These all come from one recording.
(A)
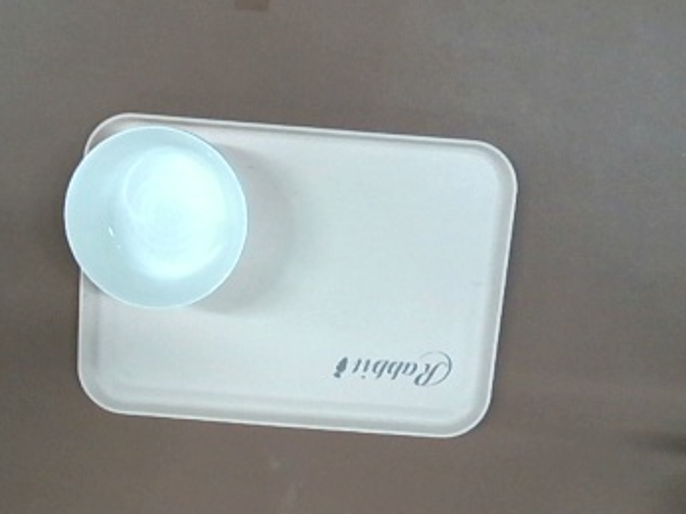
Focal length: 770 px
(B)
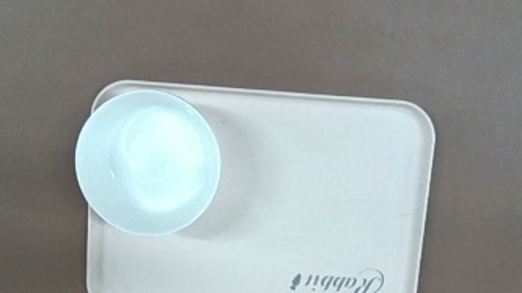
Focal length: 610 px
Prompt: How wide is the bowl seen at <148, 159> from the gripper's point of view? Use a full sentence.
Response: The physical width of the bowl seen at <148, 159> comes out to 11.9 centimeters.

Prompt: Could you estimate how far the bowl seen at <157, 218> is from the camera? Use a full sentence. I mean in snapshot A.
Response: From where the picture was taken, the bowl seen at <157, 218> is about 54.1 centimeters away.

